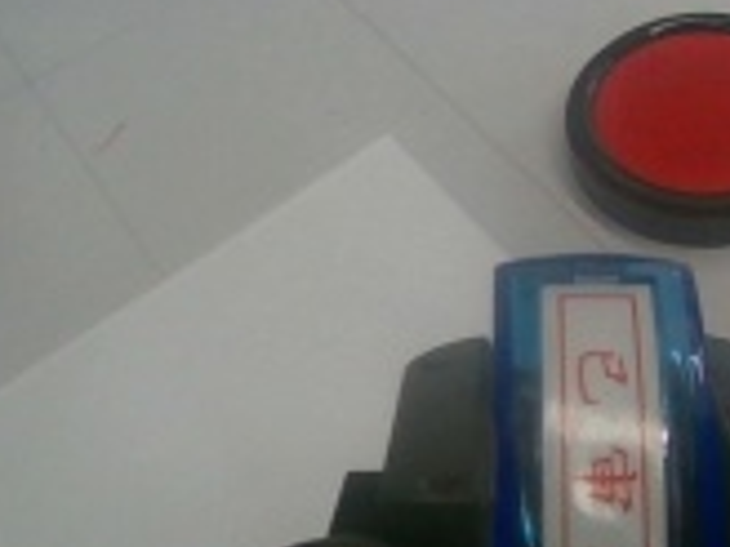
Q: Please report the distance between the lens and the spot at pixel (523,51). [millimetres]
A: 280
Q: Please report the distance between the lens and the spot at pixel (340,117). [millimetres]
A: 280
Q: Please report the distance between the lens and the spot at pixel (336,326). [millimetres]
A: 239
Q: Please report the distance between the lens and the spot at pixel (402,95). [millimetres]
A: 279
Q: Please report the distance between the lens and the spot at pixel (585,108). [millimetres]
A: 244
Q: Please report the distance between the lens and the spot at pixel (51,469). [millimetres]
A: 234
